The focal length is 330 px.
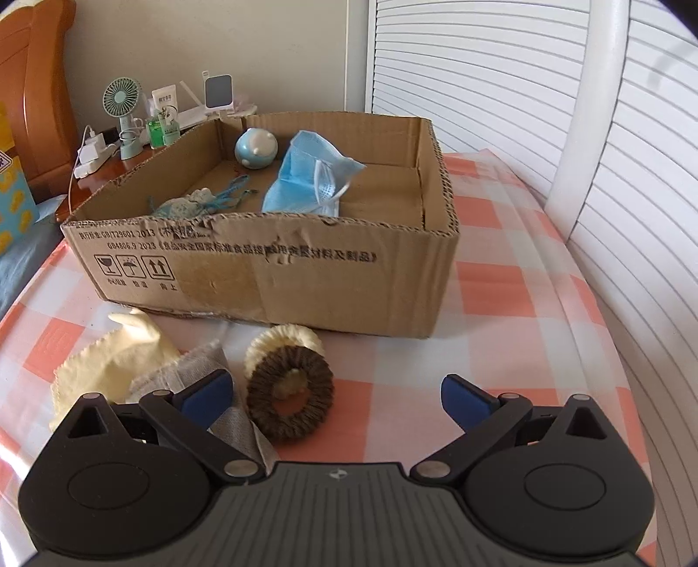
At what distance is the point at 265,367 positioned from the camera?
14.9cm

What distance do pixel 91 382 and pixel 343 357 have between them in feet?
0.503

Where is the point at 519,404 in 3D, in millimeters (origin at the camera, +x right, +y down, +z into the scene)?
(58, 35, 91)

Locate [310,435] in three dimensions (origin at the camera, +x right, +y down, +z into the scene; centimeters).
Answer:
(-1.5, 6.8, 15.1)

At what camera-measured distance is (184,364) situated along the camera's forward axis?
0.161 meters

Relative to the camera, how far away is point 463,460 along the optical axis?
64 millimetres

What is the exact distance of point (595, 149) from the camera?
22.7 centimetres

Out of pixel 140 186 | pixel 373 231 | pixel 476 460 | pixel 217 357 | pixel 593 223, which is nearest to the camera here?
pixel 476 460

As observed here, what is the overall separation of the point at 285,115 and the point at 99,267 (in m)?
0.254

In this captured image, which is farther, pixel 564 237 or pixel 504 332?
pixel 564 237

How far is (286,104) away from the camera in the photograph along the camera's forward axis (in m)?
0.834

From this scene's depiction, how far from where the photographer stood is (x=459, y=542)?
0.041 m

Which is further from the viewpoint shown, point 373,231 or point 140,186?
point 140,186

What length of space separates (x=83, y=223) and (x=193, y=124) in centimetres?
66.1

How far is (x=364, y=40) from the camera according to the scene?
71.9 centimetres

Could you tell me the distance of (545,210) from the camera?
1.060 ft

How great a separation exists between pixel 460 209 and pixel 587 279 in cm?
17.1

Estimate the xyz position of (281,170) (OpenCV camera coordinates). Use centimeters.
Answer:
(-4.8, -10.3, 24.6)

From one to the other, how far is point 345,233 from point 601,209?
295 mm

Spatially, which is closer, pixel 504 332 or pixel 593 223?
pixel 504 332

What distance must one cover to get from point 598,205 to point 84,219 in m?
0.460

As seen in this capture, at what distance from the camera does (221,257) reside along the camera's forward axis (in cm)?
15.8

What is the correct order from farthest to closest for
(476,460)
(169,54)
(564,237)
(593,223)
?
(169,54)
(564,237)
(593,223)
(476,460)
